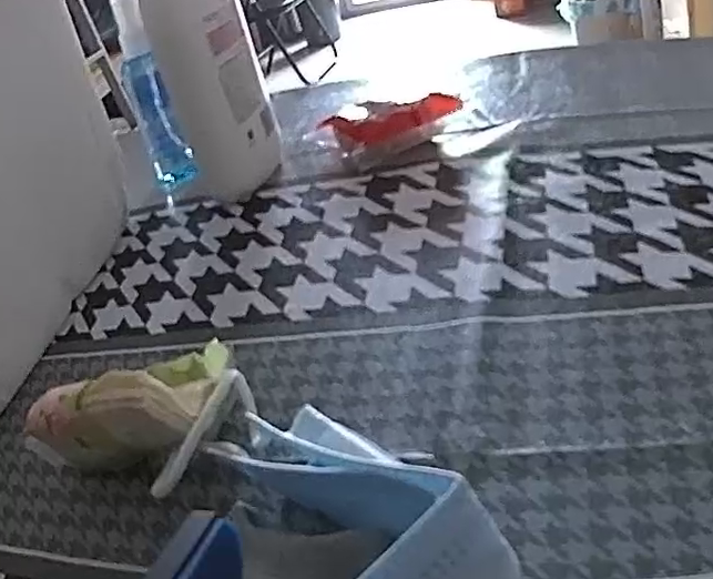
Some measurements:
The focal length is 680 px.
[request] is the spot at pixel (430, 436) nearer to camera compared to the spot at pixel (455, 180)
[reply] yes
[request] which is deeper the spot at pixel (181, 233) or the spot at pixel (598, 305)
[reply] the spot at pixel (181, 233)
[request] is the spot at pixel (108, 513) nearer to camera compared to the spot at pixel (191, 243)
[reply] yes
[request] In this picture, how far from the camera is the spot at pixel (276, 273)?
[reply] 30.2 cm
